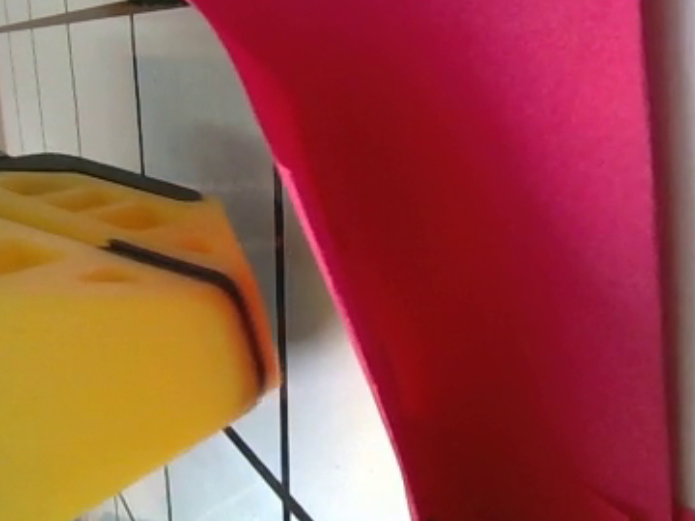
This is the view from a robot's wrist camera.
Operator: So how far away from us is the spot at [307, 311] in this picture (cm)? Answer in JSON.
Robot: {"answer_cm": 13.7}
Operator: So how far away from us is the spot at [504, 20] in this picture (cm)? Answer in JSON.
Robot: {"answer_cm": 7.2}
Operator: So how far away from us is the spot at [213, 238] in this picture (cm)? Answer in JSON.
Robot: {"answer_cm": 10.7}
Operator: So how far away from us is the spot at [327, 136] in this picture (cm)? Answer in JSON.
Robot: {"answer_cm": 10.0}
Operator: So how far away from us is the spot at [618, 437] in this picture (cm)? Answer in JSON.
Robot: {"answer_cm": 7.0}
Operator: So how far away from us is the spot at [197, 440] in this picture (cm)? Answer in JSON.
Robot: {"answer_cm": 8.7}
